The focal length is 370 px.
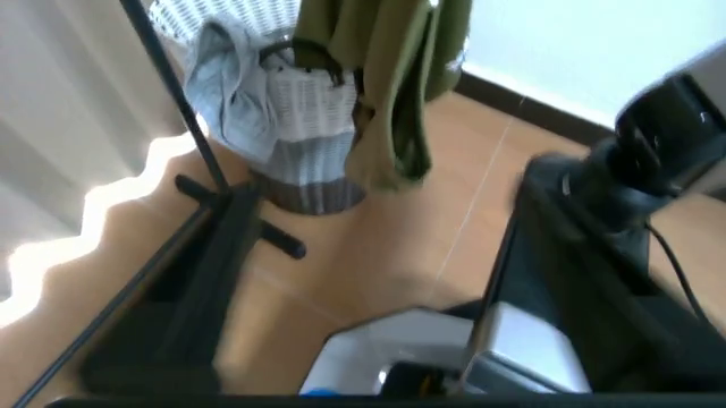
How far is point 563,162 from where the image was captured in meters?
0.419

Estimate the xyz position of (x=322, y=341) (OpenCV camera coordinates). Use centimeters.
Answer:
(-7.6, 29.7, 79.0)

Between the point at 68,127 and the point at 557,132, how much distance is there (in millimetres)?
1289

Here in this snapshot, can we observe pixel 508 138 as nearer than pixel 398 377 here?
No

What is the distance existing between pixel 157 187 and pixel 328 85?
2.040 ft

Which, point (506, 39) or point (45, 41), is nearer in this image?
point (45, 41)

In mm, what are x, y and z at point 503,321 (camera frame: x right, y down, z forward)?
(133, 110, 342)

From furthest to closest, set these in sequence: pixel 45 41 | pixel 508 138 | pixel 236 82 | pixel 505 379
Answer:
pixel 508 138 → pixel 45 41 → pixel 236 82 → pixel 505 379

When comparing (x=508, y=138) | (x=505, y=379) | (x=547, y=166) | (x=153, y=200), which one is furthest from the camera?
(x=508, y=138)

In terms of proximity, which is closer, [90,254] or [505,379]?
[505,379]

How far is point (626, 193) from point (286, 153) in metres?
0.535

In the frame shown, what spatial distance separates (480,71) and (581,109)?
32.5 cm

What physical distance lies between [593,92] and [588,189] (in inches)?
35.66

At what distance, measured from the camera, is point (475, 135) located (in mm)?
1136

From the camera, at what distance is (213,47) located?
49.8 cm

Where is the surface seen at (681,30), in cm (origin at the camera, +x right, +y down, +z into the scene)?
(76.6, -40.7, 88.0)

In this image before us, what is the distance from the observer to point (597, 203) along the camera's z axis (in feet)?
1.165

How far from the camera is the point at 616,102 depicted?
41.74 inches

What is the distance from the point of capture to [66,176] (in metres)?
0.814

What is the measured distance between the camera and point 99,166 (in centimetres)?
85.7

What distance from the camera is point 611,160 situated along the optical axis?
33.9 centimetres

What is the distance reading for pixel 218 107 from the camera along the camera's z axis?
1.788ft

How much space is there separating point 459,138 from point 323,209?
0.491 meters
